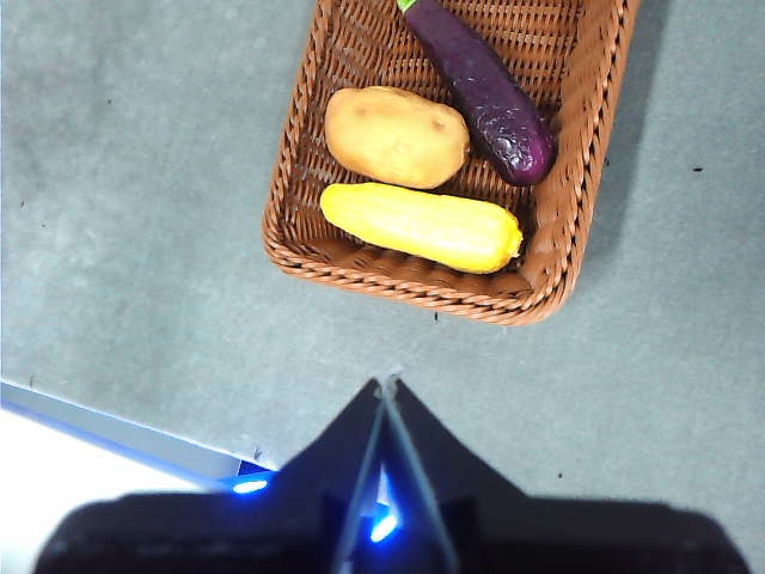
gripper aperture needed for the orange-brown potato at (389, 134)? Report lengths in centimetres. Around 5.4 cm.
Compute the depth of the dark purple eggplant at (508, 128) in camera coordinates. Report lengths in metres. Around 0.319 m.
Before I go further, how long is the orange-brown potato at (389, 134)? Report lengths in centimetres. Around 9.1 cm.
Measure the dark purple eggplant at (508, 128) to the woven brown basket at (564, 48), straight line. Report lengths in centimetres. Around 9.2 cm.
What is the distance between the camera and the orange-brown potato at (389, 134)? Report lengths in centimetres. Around 31.8 cm.
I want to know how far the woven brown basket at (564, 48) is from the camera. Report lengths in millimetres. Around 362 mm.
